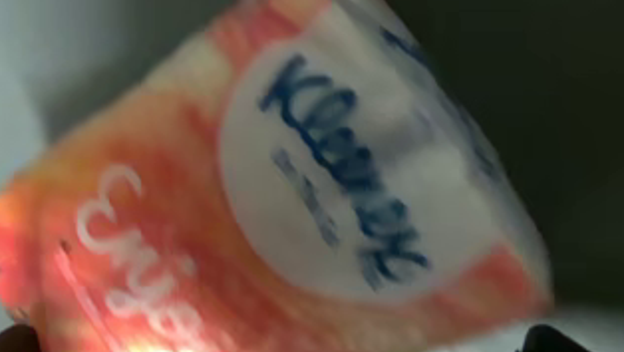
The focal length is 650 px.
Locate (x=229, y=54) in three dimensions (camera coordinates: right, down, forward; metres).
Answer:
(-0.010, -0.015, 0.079)

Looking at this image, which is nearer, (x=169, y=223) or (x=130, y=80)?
(x=169, y=223)

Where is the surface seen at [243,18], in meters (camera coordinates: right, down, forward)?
(-0.009, -0.019, 0.079)

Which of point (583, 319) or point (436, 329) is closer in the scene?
point (436, 329)

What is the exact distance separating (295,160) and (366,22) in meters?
0.019

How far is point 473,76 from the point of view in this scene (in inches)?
3.83

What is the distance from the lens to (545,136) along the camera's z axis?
0.320ft

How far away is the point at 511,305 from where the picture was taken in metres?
0.080

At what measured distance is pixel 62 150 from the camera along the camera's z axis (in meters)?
0.088

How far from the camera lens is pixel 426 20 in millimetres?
96

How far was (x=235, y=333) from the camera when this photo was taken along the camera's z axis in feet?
0.279

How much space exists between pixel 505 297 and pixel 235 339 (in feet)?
0.113

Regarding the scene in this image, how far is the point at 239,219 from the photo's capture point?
0.266 feet

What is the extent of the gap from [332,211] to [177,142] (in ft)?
0.071

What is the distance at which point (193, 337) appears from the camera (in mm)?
86

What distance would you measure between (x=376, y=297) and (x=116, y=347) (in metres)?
0.037

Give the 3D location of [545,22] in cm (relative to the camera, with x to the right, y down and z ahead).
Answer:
(3.3, -2.2, 9.3)

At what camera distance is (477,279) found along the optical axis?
79 millimetres

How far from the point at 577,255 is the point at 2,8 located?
0.105 meters

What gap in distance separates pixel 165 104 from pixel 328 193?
0.94 inches

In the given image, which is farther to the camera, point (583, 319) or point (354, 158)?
point (583, 319)
